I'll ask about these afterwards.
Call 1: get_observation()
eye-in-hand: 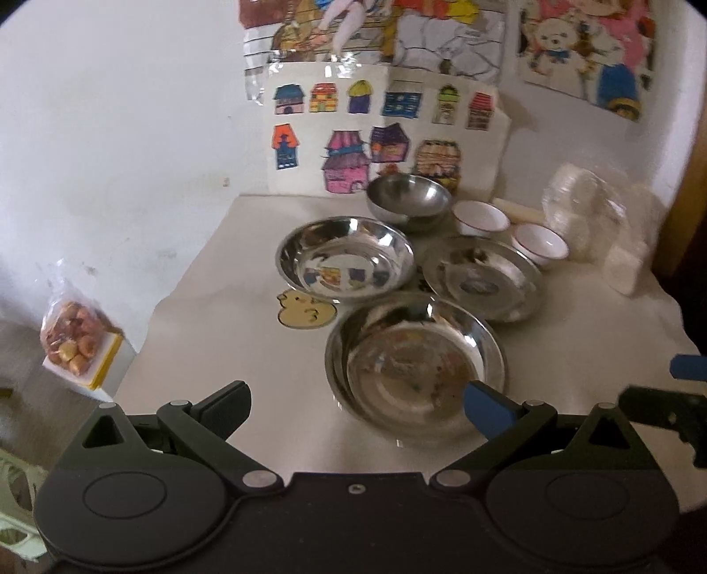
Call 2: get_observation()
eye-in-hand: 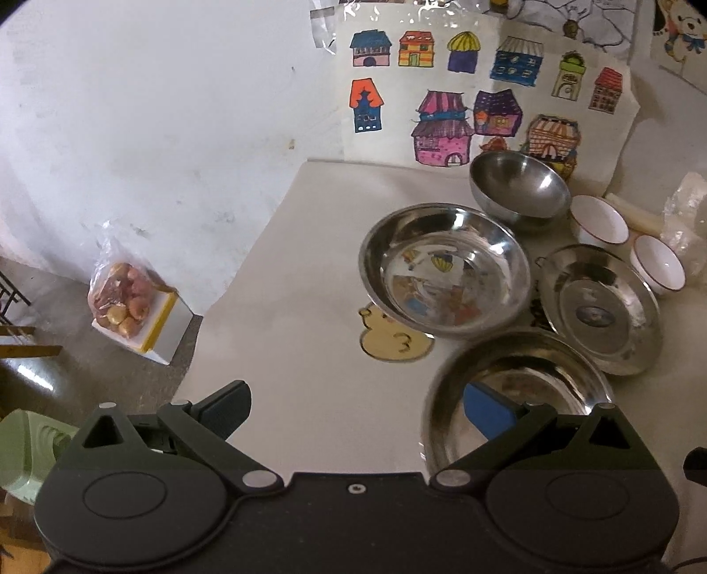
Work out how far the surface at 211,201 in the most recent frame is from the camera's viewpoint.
~59.9cm
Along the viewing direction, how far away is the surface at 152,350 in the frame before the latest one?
~32.1cm
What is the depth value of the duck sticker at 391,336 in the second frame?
~29.5cm
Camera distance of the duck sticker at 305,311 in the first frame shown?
~36.7cm
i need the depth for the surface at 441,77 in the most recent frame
~31.5cm
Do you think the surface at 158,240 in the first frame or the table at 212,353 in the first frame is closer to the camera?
the table at 212,353 in the first frame
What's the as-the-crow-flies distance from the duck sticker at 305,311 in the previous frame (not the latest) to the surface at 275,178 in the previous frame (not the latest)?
~29.4cm
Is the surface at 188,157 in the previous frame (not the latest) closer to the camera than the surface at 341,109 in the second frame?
no
